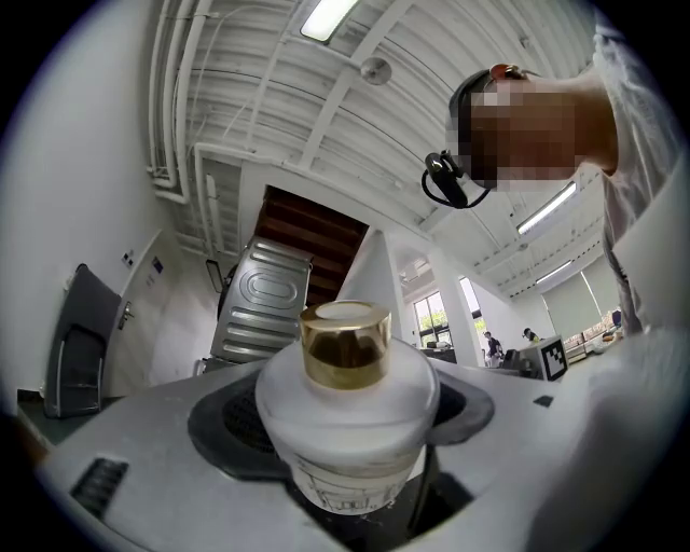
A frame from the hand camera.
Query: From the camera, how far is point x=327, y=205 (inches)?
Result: Approx. 63.7in
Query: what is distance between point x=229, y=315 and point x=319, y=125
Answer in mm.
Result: Approx. 1508mm
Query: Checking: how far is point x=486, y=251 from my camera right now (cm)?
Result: Approx. 254.5cm
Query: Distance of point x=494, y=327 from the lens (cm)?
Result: Approx. 470.0cm
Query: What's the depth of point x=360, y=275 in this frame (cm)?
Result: Approx. 208.8cm
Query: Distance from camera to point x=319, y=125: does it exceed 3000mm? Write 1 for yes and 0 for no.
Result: 0
